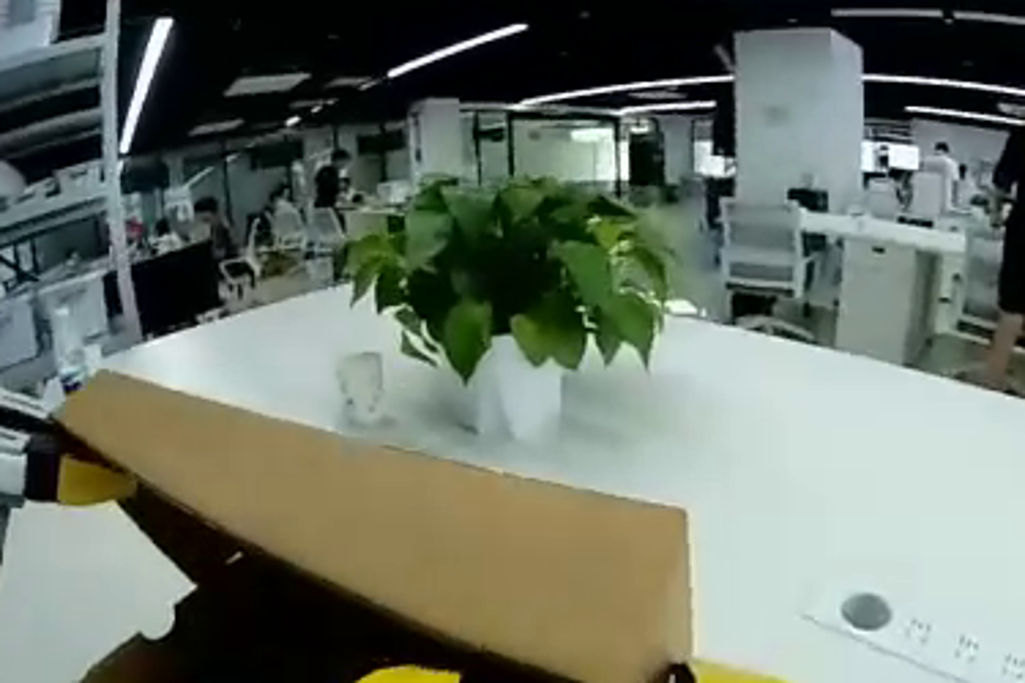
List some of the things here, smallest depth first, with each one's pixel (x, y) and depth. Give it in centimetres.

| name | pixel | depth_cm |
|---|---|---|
| green potted plant | [512, 285] | 57.2 |
| computer monitor | [173, 290] | 206.9 |
| white desk | [930, 241] | 250.4 |
| white office chair | [763, 244] | 302.1 |
| white office chair | [930, 189] | 420.9 |
| white office chair | [878, 192] | 444.6 |
| white office chair | [291, 236] | 498.5 |
| white office chair | [326, 233] | 498.7 |

